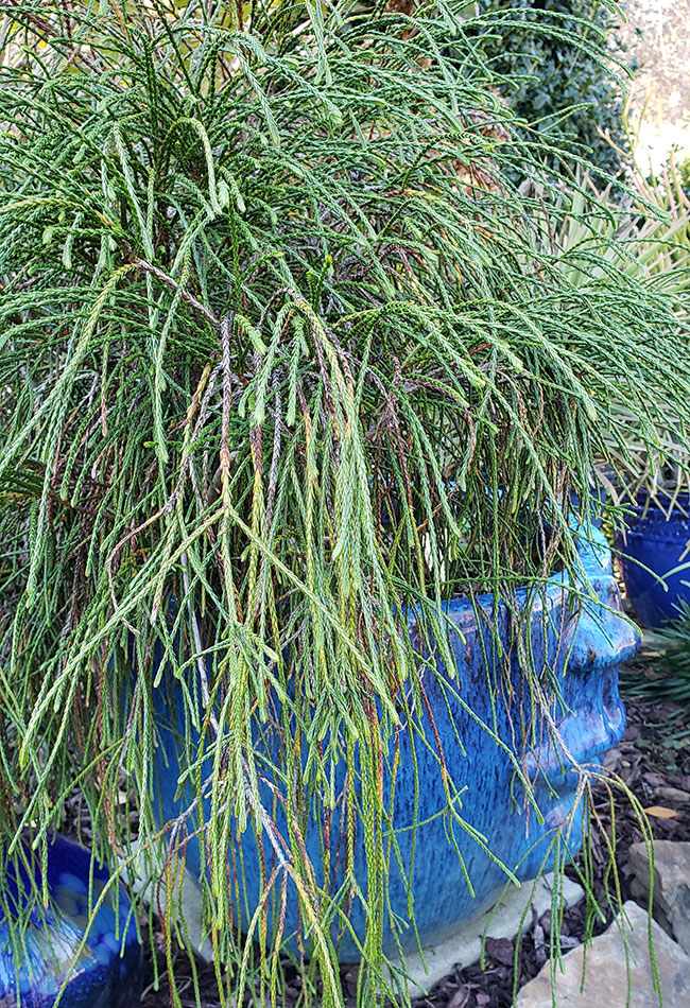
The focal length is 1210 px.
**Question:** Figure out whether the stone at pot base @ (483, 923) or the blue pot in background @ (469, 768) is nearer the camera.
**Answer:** The blue pot in background

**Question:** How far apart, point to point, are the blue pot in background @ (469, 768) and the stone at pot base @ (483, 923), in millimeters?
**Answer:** Roughly 241mm

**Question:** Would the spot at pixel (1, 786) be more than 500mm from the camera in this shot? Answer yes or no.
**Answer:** Yes

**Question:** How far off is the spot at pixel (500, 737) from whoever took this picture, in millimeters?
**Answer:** Roughly 959mm

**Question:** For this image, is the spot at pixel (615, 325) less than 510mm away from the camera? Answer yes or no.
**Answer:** No

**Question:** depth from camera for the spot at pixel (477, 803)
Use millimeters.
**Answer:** Roughly 956mm

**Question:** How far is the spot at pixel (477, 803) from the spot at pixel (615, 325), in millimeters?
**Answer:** Roughly 386mm

